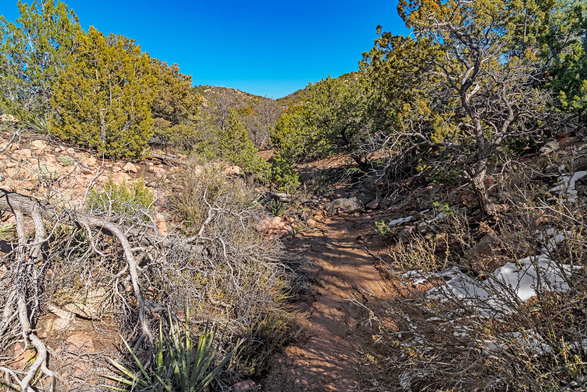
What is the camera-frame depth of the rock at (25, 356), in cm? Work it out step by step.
Edges: (19, 343), (12, 368)
Physical size across the view ≈ 26.7 cm
Apparent size = √((19 - 12)² + (368 - 343)²) = 26 px
Focal length ≈ 260 px
Depth = focal length · physical size / apparent size = 260 · 26.7 / 26 = 267.0 cm
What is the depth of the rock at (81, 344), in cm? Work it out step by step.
Edges: (64, 342), (93, 346)
Physical size across the view ≈ 35.0 cm
Apparent size = √((93 - 64)² + (346 - 342)²) = 29 px
Depth = focal length · physical size / apparent size = 260 · 35.0 / 29 = 313.8 cm
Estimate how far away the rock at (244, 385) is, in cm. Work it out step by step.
Edges: (233, 389), (254, 382)
Physical size across the view ≈ 26.7 cm
Apparent size = √((254 - 233)² + (389 - 382)²) = 22 px
Depth = focal length · physical size / apparent size = 260 · 26.7 / 22 = 315.5 cm
